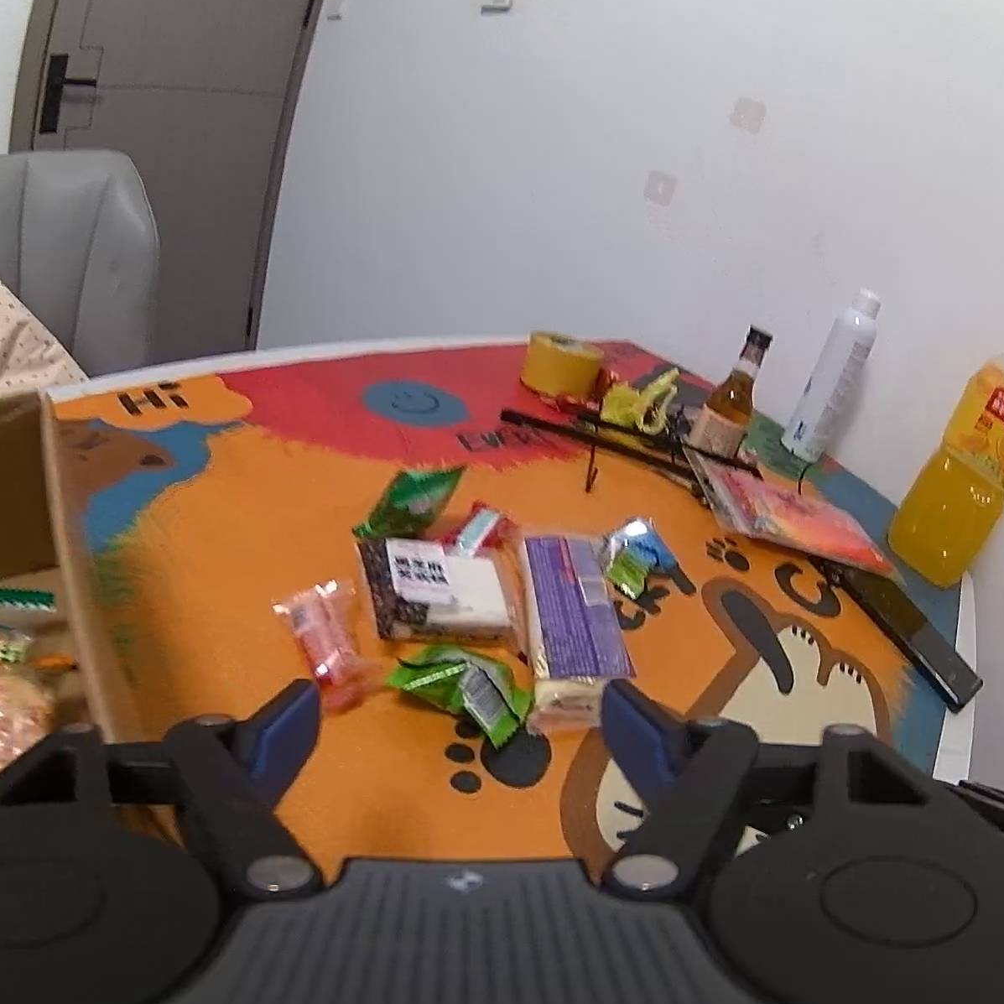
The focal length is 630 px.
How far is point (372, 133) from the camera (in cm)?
133.5
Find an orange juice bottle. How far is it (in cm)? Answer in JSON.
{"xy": [952, 506], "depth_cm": 49.9}
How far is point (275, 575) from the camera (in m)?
0.32
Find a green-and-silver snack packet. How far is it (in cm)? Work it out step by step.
Position in the image: (416, 498)
Edges: (388, 484), (433, 520)
Size in the image = √((433 - 388)² + (520 - 484)²) = 58 px
Physical size ≈ 3.3 cm
Depth = focal length × physical size / size in the image = 630 × 3.3 / 58 = 35.8 cm
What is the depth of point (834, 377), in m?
0.65
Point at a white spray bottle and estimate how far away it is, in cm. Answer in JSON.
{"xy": [821, 407], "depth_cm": 67.1}
